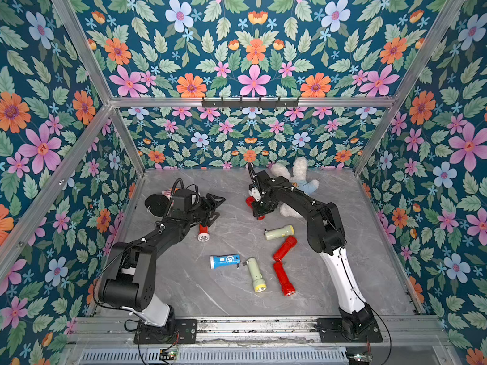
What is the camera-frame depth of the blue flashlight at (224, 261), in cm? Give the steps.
Opposite edges: (209, 261), (240, 261)
Actual size ≈ 12.0 cm
Size in pixels = 240 - 209 = 31 px
Focal length ≈ 230 px
Distance from the camera = focal length * actual size / size in pixels = 230 * 12.0 / 31 = 89.0 cm
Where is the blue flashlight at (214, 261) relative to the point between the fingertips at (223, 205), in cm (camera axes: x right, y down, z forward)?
-3.0, 20.9, -4.0
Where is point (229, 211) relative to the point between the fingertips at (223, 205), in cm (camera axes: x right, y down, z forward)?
1.6, 4.0, 15.4
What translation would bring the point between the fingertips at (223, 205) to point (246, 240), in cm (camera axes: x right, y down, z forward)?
9.4, 15.4, 6.6
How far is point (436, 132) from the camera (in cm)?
77.5
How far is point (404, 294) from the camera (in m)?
0.84
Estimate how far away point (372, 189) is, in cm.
114.3
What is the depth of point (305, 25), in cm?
74.5
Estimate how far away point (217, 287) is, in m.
0.84
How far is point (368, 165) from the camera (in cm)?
117.7
